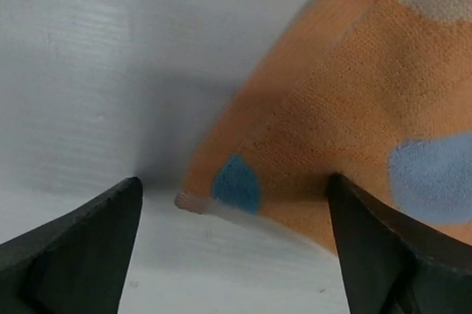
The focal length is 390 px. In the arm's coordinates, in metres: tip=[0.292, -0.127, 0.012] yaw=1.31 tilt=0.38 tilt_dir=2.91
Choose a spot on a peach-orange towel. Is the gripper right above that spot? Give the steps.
Peach-orange towel: pixel (419, 81)
Going straight down, the gripper lands at: (236, 181)
Offset right in the picture: about 0.062 m
Offset up in the picture: about 0.041 m
Picture right, in the arm's axes = (cos(yaw), sin(yaw)) = (cos(1.31), sin(1.31)) = (0.258, 0.966)
Picture up, in the arm's axes = (-sin(yaw), cos(yaw)) = (-0.966, 0.258)
Move = offset right * picture right + offset up * picture up = 0.062 * (0.258, 0.966) + 0.041 * (-0.966, 0.258) = (-0.024, 0.070) m
Goal = tip + move = (0.292, -0.127) + (-0.024, 0.070) = (0.268, -0.057) m
Length of the move = sqrt((-0.024)^2 + 0.070^2) = 0.074 m
Lined up (within 0.02 m)? 0.074 >= 0.02, so no
